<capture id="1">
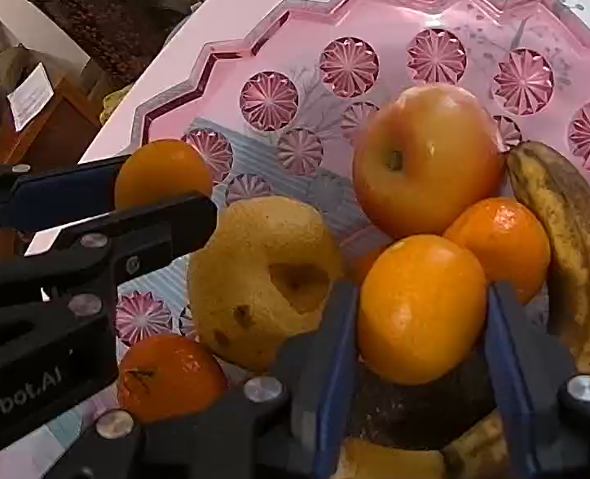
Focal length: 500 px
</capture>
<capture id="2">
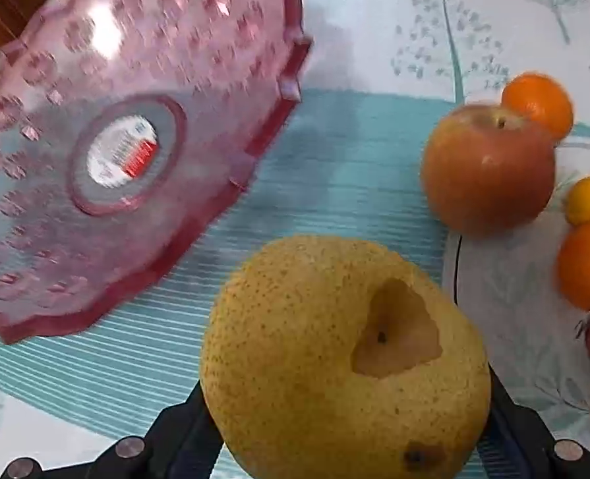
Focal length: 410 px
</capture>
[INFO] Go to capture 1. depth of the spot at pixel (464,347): 10.6 cm
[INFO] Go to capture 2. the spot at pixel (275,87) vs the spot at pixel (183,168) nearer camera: the spot at pixel (275,87)
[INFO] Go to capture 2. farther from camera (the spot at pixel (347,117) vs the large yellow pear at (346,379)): the spot at pixel (347,117)
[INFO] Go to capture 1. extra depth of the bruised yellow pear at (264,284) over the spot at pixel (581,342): 5.1 cm
